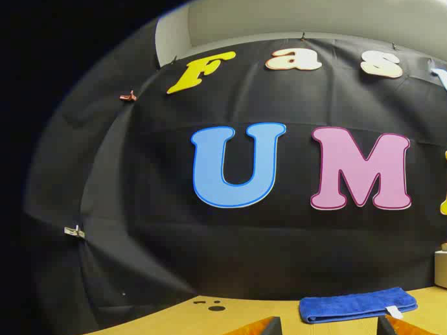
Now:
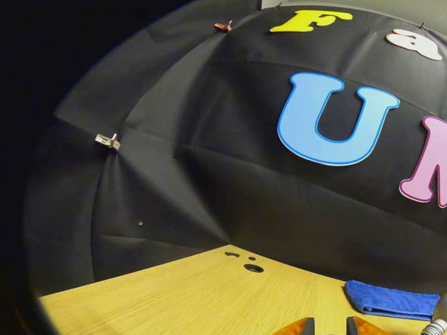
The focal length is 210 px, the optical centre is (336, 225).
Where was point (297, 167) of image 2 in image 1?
[222, 216]
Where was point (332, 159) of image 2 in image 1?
[244, 200]
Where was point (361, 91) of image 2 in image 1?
[250, 130]
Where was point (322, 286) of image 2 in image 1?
[279, 309]
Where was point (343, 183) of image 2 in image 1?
[265, 216]
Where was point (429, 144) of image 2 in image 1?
[324, 154]
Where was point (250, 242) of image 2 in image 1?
[214, 290]
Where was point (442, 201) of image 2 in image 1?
[359, 200]
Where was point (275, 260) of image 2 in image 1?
[238, 298]
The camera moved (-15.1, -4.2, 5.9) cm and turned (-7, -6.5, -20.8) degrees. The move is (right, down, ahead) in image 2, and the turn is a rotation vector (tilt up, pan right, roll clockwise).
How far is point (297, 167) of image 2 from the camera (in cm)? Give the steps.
In image 1: (222, 216)
Lens distortion: too large to triangulate
Depth by eye: about 61.7 cm
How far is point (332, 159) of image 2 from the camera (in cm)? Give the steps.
In image 1: (244, 200)
Lens distortion: too large to triangulate
Depth by eye: about 60.5 cm
